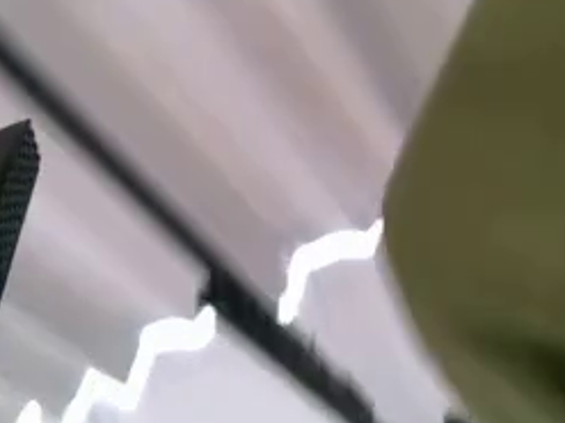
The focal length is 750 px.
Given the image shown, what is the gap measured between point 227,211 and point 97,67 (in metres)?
0.39

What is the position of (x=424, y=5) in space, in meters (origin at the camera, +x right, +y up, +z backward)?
(0.224, 0.329, -1.170)

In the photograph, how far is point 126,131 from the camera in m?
1.20

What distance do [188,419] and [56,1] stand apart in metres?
0.84

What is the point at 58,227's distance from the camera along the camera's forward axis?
4.264 ft

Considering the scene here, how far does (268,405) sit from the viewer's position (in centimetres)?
139.5

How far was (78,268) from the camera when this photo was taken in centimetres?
137.4

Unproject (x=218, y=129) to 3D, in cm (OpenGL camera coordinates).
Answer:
(-11.2, 14.1, -125.4)

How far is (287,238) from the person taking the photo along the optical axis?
1.47m

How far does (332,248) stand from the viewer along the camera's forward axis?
5.010 ft

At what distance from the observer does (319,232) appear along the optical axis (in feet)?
4.87

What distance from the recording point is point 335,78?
1.23m

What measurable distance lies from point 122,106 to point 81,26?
0.521 ft

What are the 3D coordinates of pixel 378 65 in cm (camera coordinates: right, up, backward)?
(15.8, 24.6, -123.3)

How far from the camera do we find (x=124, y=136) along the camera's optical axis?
120.2 cm
